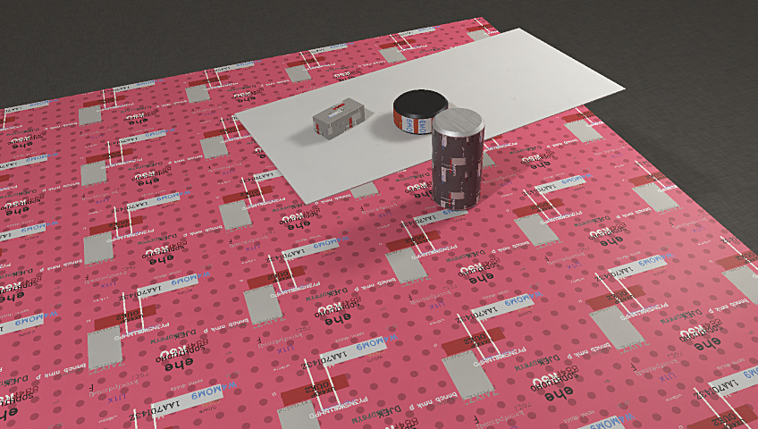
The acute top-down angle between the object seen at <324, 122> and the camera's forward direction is 47°.
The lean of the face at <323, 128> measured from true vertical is 1°.
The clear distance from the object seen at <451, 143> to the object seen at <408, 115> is 4.8 in.
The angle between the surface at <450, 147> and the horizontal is 90°.
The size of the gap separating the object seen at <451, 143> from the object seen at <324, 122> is 7.8 in.
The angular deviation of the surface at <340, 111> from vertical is 89°.
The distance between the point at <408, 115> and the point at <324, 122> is 5.0 in.
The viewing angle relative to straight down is 51°.
